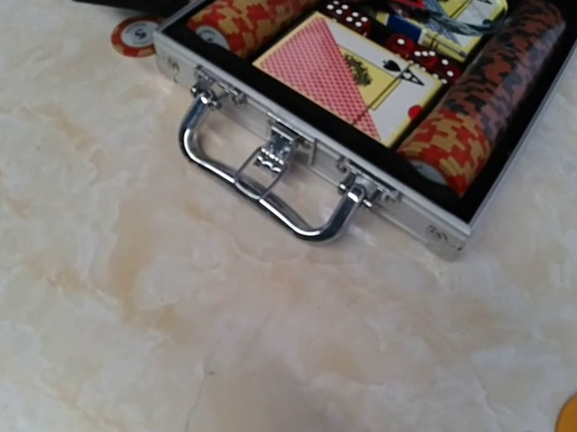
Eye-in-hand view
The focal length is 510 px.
Relative to the camera, pixel (197, 164) sits at a depth of 0.260 m.
Measured from the camera, pixel (156, 238) is 0.247 m away.
Measured in 3D, the distance from pixel (41, 370) to pixel (156, 238) is 0.083 m.
From the viewpoint of this photo, pixel (41, 370) is 0.210 m away.
